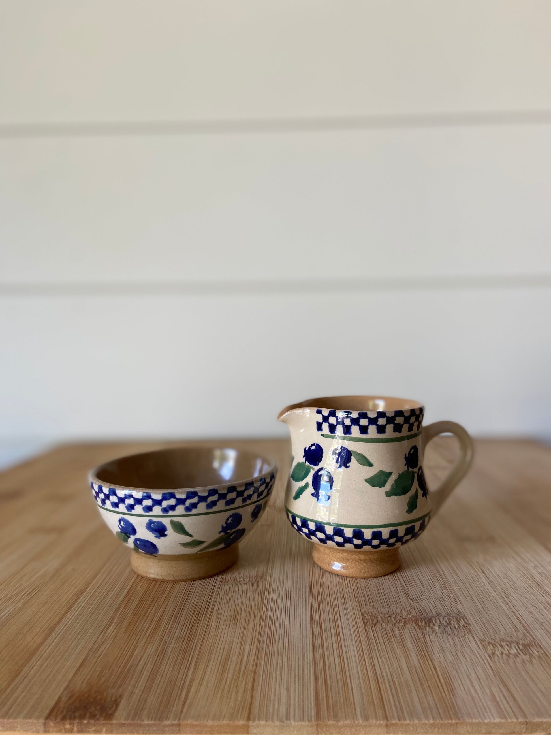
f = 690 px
(1) What distance is the ceramic creamer pitcher from the camera at?
Solution: 14.2 inches
(2) How far away does the ceramic bowl sit from the point where this was shot?
Solution: 13.9 inches
(3) How far is it from the ceramic creamer pitcher at 363,479 over to the ceramic bowl at 183,507?
Solution: 3.7 inches
(4) Camera distance of the spot at pixel 354,630?
Solution: 13.0 inches
(5) Quick one: the spot at pixel 471,613 or the spot at pixel 233,464, which is farther out from the camera?
Solution: the spot at pixel 233,464
